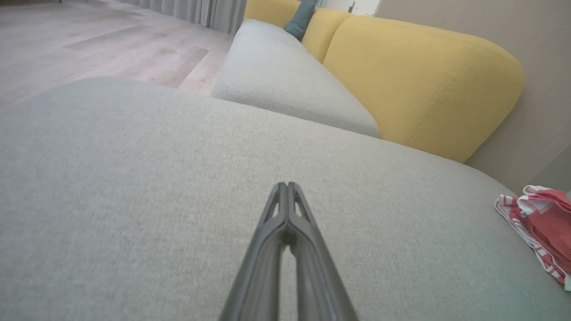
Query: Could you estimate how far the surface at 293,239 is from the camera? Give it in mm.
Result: Looks like 76mm.
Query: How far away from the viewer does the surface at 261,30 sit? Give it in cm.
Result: That's 171.8cm.
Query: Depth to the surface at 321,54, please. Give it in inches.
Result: The surface at 321,54 sits about 63.4in away.
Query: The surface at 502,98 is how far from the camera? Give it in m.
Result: 0.615m, roughly.
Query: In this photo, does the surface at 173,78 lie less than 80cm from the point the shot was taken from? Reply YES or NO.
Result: NO
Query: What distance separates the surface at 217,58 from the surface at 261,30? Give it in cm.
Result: 51.6cm
